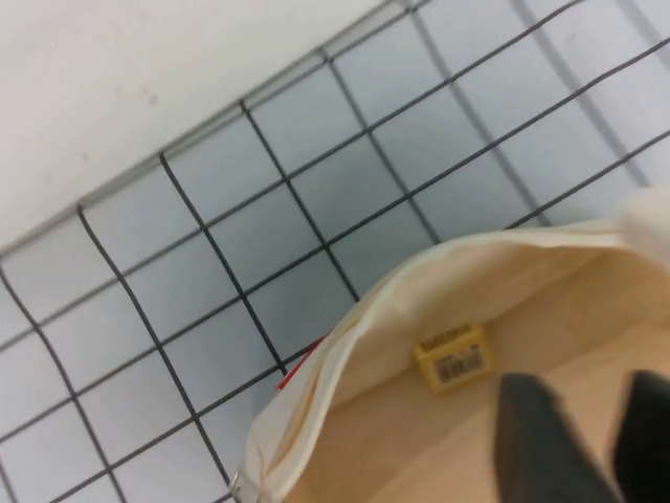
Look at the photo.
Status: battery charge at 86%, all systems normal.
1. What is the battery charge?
The battery charge is 86%.
2. Is the spot at pixel 23,132 less than 500mm out from the lens?
yes
3. Give me the range from the camera to the spot at pixel 39,334. Measure in millimeters. Just the number.
337
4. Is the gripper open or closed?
It looks slightly open
5. Give me the depth of the spot at pixel 40,138. Measure in millimeters. Just the number.
270
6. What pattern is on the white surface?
Dark grid lines
7. Which would the camera see as farther away: the spot at pixel 280,97 or the spot at 452,358?
spot at pixel 280,97
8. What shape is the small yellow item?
Roughly rectangular
